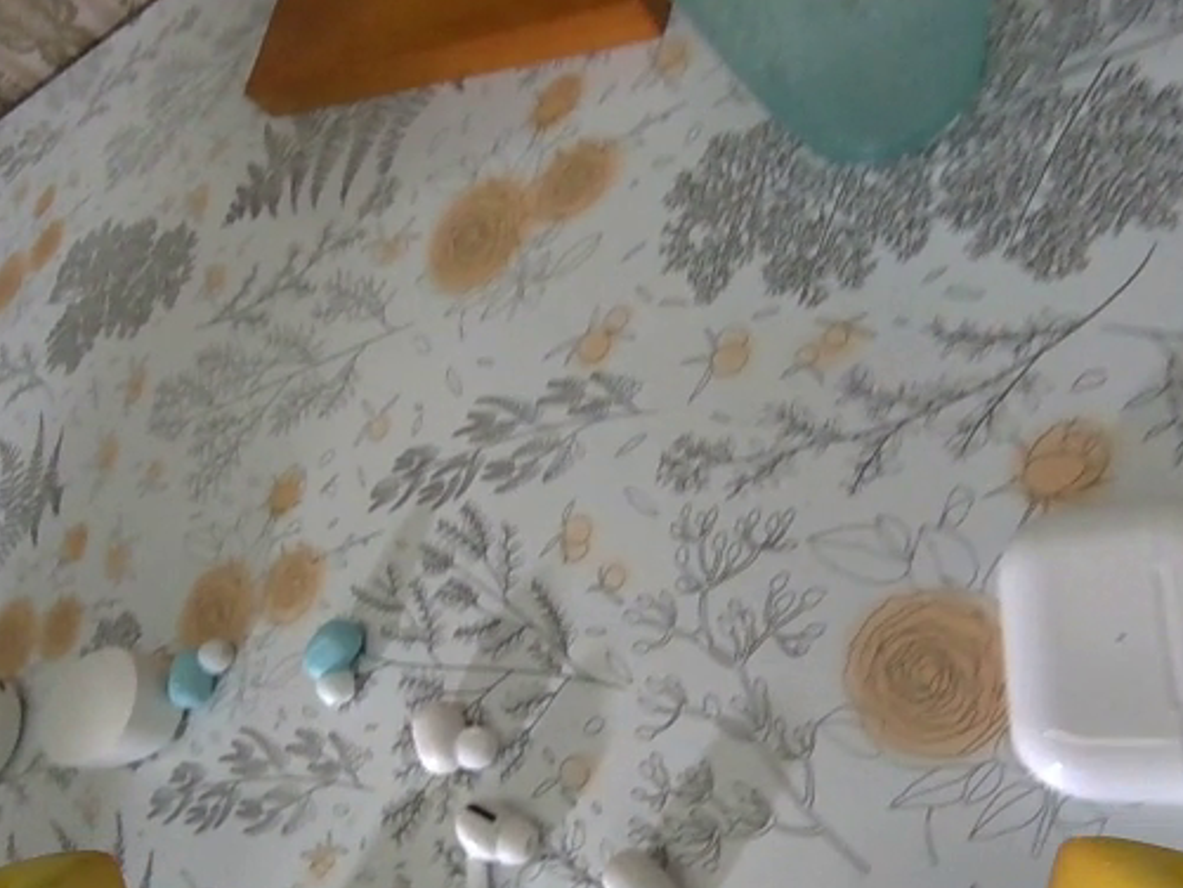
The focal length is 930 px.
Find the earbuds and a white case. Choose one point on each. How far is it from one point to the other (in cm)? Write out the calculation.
Earbuds: pixel (497, 832), depth ≈ 24.6 cm
White case: pixel (1132, 648), depth ≈ 17.3 cm
Offset across the image ≈ 13.9 cm
Depth offset = 24.6 - 17.3 = 7.3 cm
Distance = √(offset across the image² + depth offset²) = √(13.9² + 7.3²) = 15.7 cm
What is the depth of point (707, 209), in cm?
28.2
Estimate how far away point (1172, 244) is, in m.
0.208
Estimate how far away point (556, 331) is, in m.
0.300
